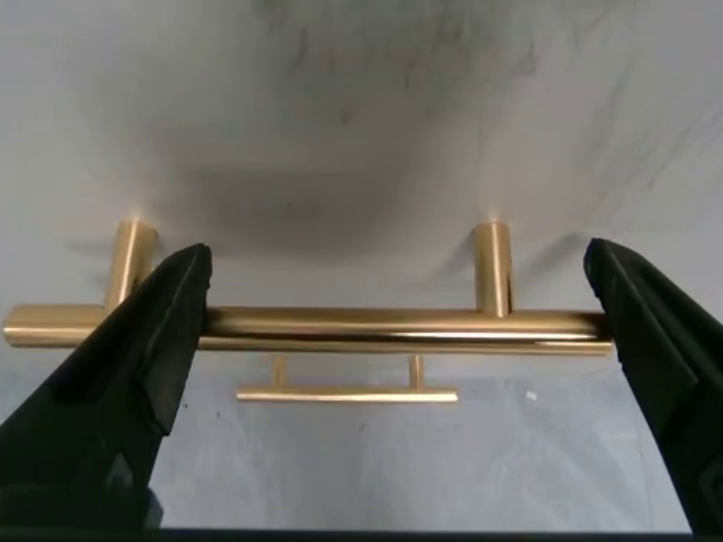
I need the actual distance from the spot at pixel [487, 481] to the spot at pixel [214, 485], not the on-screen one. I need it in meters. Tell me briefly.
roughly 0.285m
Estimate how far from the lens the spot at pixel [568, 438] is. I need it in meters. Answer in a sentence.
I'd say 0.525m.
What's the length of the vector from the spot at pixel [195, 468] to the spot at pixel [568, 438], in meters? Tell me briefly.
Best guess: 0.399m.
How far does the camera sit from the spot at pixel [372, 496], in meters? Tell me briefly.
0.510m.
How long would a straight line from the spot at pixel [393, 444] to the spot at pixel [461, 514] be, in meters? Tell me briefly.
~0.096m
